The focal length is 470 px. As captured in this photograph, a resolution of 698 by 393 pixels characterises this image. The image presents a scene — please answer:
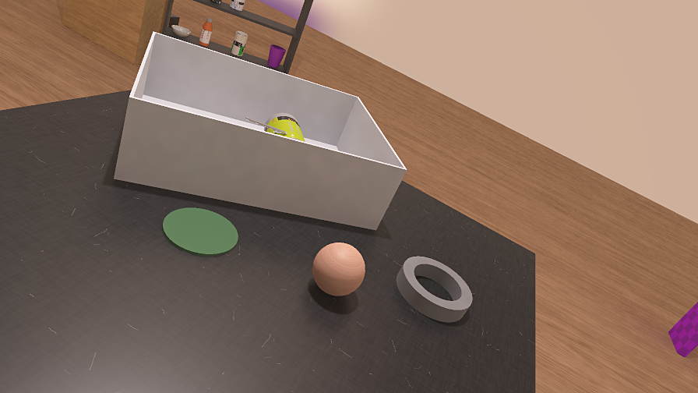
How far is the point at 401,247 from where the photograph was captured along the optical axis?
771mm

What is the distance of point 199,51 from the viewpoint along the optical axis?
33.35 inches

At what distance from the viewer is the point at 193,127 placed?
614 mm

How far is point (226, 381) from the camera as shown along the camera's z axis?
0.438 metres

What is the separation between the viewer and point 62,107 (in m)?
0.727

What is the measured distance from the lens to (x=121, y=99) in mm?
824

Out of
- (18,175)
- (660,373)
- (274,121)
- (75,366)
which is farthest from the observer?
(660,373)

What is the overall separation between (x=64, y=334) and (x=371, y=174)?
1.464 ft

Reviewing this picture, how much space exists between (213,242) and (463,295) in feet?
1.165

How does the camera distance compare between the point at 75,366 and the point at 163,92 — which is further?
the point at 163,92

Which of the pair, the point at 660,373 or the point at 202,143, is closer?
the point at 202,143

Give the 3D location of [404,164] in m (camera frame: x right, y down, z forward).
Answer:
(0.342, -0.198, 2.894)

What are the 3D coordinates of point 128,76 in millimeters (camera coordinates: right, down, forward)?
(-1123, -614, 2406)

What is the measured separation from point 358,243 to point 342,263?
0.167m

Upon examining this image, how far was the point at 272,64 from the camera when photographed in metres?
2.678

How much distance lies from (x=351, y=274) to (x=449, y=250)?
312 millimetres

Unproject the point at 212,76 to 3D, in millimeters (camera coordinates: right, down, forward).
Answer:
(-254, -222, 877)

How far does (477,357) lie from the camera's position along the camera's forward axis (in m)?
0.611

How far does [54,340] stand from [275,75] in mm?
622

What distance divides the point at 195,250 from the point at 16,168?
23.9 centimetres

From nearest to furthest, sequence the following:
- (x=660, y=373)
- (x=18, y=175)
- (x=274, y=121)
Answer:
(x=18, y=175) < (x=274, y=121) < (x=660, y=373)

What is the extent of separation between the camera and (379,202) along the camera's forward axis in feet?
2.479

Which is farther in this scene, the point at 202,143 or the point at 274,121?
the point at 274,121
